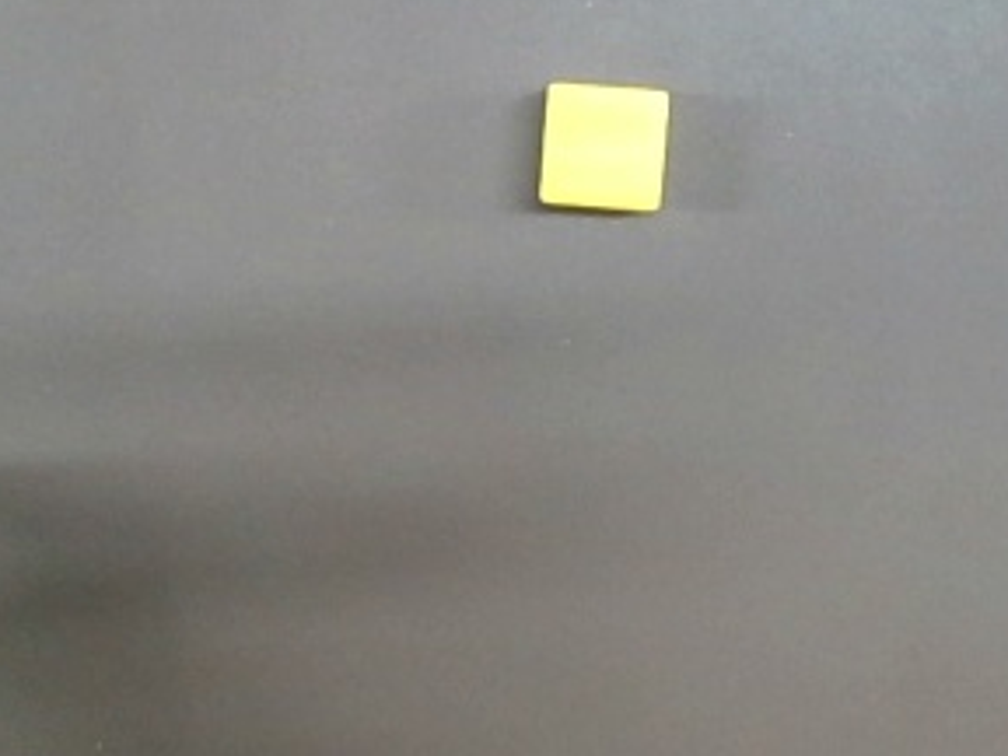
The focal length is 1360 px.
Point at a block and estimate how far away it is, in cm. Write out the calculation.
Position in the image: (607, 138)
Endpoints: (542, 143), (664, 152)
Span in pixels = √((664 - 542)² + (152 - 143)²) = 122 px
True span ≈ 5.0 cm
Distance from the camera = focal length × true span / span in pixels = 1360 × 5.0 / 122 = 55.7 cm
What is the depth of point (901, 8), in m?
0.59
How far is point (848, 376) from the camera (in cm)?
61.4
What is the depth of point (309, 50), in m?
0.60
